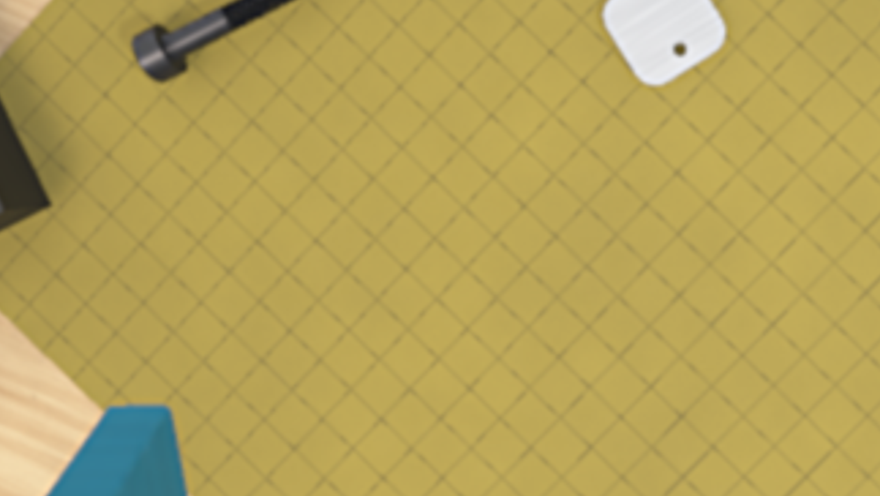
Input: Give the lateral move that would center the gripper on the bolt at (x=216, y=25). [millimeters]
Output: My estimate is 112 mm left.
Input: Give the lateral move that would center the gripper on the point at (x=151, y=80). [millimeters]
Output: My estimate is 136 mm left.
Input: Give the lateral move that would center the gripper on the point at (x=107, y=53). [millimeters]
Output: My estimate is 148 mm left.
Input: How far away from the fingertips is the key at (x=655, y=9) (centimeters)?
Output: Around 22.1 cm, I'd say.
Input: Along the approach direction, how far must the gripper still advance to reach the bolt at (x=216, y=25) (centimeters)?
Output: Looks like 22.1 cm.
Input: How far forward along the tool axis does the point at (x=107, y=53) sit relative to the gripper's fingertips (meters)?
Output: Close to 0.233 m.
